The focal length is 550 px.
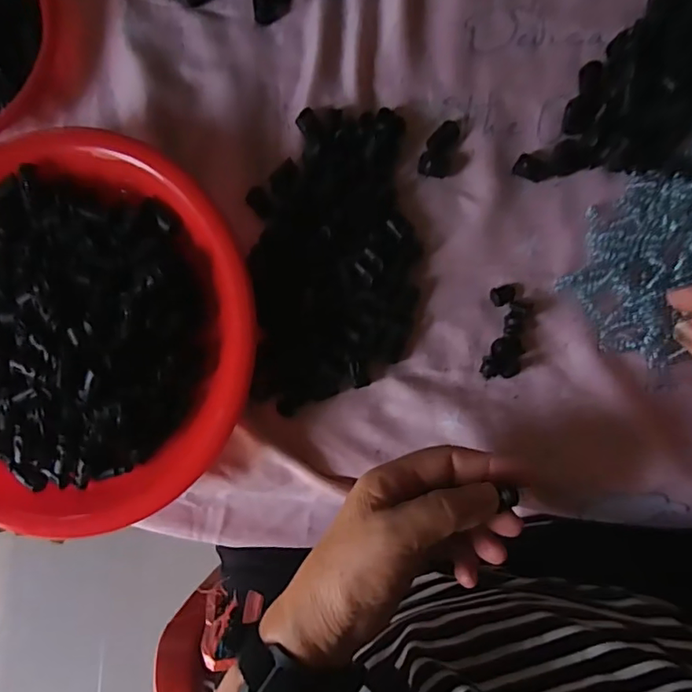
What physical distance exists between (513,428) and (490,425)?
0.015 m

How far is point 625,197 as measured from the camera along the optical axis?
0.385 meters

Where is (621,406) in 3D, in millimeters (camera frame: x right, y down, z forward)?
(171, 41, 363)

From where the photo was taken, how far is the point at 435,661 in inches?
11.81

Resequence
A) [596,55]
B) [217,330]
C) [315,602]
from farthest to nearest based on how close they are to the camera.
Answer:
[596,55] → [217,330] → [315,602]

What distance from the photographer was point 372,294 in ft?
1.220

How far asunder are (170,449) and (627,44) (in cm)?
37.8

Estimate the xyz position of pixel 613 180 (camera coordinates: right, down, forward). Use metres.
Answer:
(0.167, -0.100, 0.388)

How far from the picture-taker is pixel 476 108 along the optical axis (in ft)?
1.310

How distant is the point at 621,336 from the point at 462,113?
0.178 metres

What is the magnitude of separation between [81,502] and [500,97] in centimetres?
38.5

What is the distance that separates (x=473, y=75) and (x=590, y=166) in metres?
0.097

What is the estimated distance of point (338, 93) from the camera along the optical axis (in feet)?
1.314

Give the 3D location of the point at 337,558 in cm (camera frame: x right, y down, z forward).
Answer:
(-0.4, 11.0, 26.8)

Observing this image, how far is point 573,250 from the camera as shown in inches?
15.10

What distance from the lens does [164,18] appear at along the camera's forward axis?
0.410 meters

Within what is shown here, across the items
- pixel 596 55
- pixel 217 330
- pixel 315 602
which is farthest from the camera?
pixel 596 55

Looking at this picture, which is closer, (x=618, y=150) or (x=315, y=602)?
(x=315, y=602)

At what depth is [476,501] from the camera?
0.280m

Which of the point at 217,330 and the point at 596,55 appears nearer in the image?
the point at 217,330

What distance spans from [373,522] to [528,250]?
0.701 ft

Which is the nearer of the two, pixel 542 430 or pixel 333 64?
pixel 542 430

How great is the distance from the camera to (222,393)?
1.116 ft
